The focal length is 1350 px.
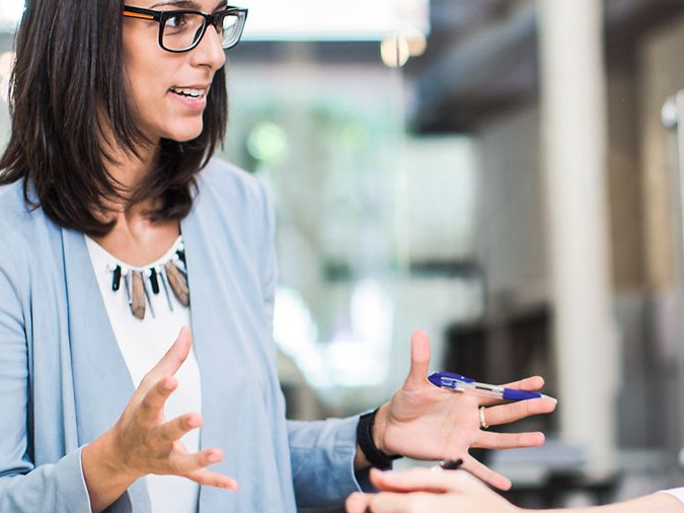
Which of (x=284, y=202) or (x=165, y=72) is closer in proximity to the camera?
(x=165, y=72)

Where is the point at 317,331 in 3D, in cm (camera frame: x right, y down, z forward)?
(-9, 28, 510)

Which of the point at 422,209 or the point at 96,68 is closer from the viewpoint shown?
the point at 96,68

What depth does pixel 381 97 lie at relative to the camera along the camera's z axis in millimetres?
5212

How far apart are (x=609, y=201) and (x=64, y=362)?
3.61 meters

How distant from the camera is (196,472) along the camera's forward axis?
4.37 ft

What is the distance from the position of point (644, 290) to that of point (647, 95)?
2.36ft

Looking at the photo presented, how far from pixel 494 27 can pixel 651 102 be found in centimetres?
72

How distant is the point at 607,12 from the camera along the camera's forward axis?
5.05m

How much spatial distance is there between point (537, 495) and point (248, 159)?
68.4 inches

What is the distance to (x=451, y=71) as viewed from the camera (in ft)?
17.0

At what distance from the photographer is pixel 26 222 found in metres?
1.65

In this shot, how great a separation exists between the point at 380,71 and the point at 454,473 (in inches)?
162

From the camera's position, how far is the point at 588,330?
496 cm

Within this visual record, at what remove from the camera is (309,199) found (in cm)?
518

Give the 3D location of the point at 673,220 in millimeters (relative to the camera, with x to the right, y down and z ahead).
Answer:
(1094, -118, 4394)

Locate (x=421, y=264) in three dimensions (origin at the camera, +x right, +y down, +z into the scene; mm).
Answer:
(303, 29, 5167)

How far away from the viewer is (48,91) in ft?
5.56

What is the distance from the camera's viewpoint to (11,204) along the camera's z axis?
1664 millimetres

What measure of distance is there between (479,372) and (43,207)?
11.7ft

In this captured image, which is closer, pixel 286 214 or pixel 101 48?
pixel 101 48
